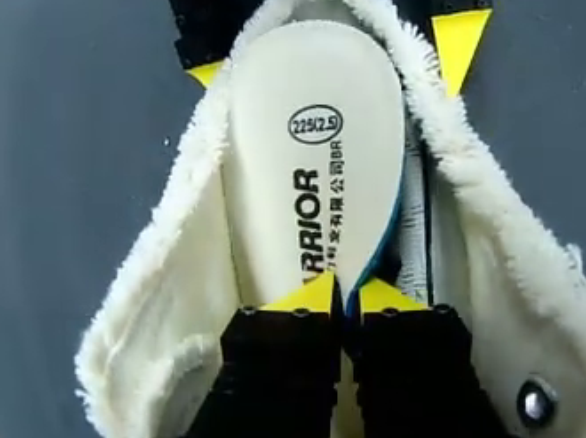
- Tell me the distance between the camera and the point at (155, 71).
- 17.3 cm
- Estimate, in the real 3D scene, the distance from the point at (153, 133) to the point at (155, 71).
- 3.3 cm
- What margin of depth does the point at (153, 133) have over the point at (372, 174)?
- 7.2 cm
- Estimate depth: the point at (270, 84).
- 10.5 cm
